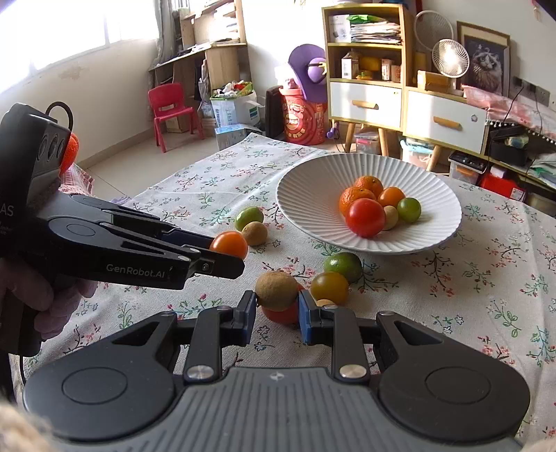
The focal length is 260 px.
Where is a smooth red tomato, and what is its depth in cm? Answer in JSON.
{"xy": [230, 242], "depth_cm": 19.6}
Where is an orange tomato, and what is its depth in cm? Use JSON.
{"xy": [369, 182], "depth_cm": 28.4}
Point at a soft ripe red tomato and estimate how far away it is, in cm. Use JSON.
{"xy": [365, 217], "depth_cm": 22.4}
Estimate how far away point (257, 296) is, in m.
0.142
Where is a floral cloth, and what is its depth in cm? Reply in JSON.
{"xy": [485, 288], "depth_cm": 18.4}
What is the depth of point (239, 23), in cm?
136.7
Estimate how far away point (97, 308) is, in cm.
21.6
